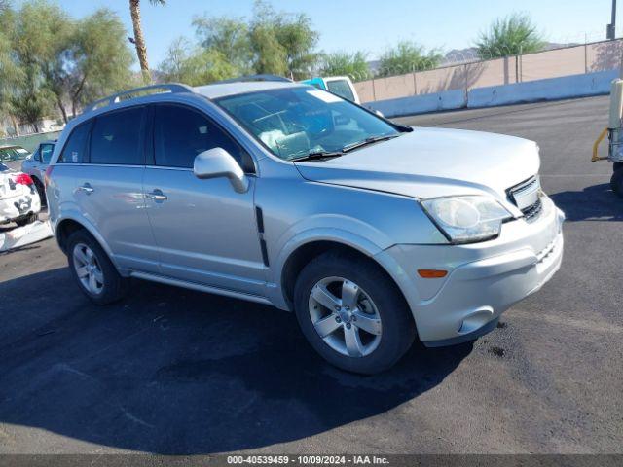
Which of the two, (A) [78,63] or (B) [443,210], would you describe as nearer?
(B) [443,210]

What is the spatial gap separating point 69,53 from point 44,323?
3843 cm

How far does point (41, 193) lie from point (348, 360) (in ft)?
37.7

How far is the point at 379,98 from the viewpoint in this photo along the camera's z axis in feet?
135

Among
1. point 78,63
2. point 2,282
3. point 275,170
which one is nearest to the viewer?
point 275,170

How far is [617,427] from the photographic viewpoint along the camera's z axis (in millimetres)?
2742

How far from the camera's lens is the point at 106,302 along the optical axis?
17.6 ft

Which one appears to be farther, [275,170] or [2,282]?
[2,282]

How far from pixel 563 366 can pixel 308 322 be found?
1.60 m

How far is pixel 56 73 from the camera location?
3869 cm

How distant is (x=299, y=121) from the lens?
414cm

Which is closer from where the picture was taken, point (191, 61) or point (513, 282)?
point (513, 282)

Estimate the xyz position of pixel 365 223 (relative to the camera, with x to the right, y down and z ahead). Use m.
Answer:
(0.31, -0.06, 3.11)

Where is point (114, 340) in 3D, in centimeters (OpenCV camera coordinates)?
(-165, 89, 458)

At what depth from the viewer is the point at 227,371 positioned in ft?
12.5

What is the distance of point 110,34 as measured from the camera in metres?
37.8

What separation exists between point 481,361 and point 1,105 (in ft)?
133

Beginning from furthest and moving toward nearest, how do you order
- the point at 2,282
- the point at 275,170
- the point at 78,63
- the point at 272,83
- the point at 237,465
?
the point at 78,63 > the point at 2,282 > the point at 272,83 > the point at 275,170 > the point at 237,465

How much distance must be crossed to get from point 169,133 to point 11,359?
2.27 m

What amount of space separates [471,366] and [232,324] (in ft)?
6.61

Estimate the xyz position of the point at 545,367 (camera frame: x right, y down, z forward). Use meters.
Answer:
(1.44, 0.83, 3.37)

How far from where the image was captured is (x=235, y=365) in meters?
3.88

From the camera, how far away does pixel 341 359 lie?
11.6ft
